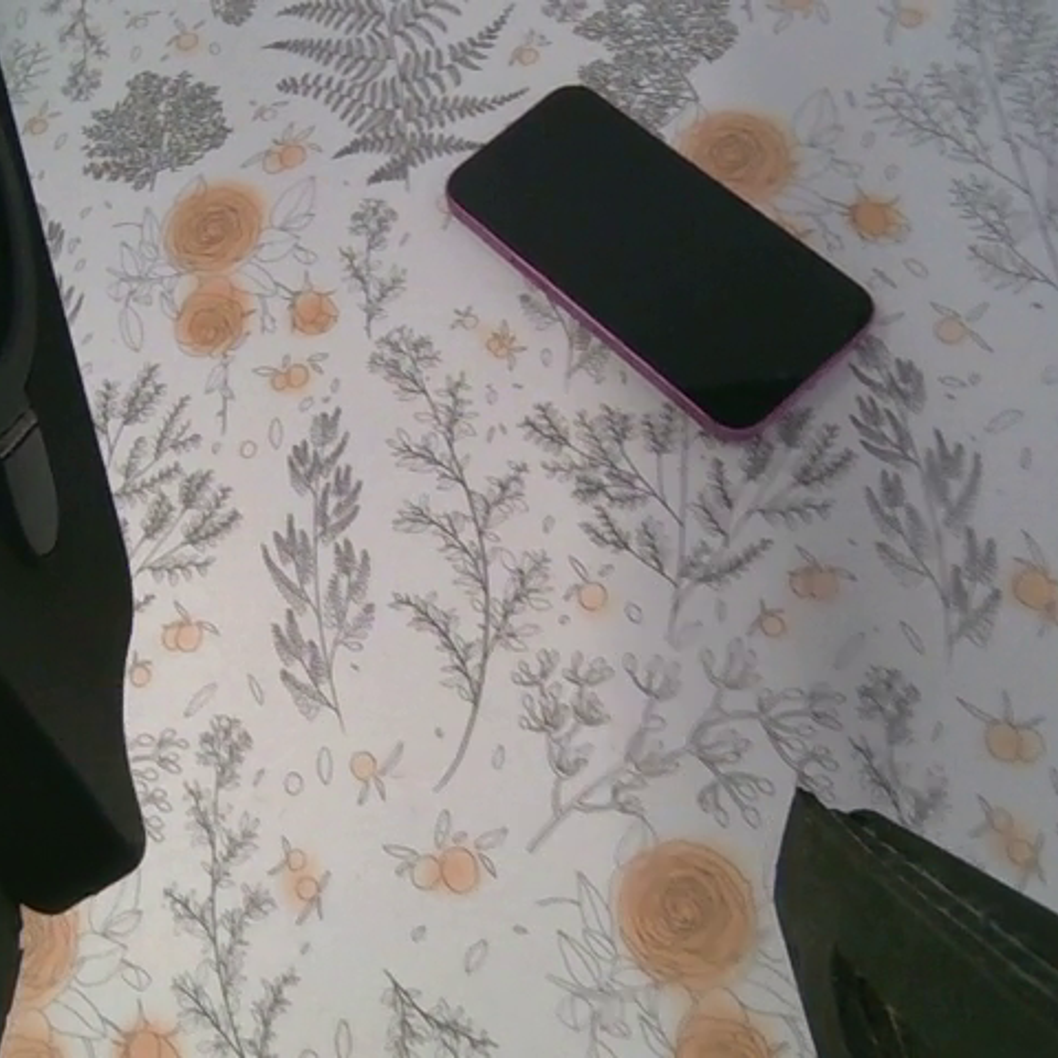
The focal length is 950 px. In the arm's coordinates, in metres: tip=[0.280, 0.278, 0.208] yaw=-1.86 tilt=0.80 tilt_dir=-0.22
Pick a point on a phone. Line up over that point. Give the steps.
Phone: pixel (688, 281)
Where the gripper would land: (483, 880)
Gap right in the image ≈ 0.076 m
Gap up in the image ≈ 0.190 m
Image right, in the arm's axes = (cos(yaw), sin(yaw)) = (cos(-1.86), sin(-1.86)) = (-0.285, -0.958)
Image up, in the arm's axes = (-sin(yaw), cos(yaw)) = (0.958, -0.285)
Move = gap right * image right + gap up * image up = 0.076 * (-0.285, -0.958) + 0.190 * (0.958, -0.285) = (0.160, -0.127) m
Target = tip + move = (0.280, 0.278) + (0.160, -0.127) = (0.440, 0.151) m
Length of the move = sqrt(0.160^2 + (-0.127)^2) = 0.204 m
Already lined up (within 0.02 m)? 0.204 >= 0.02, so no
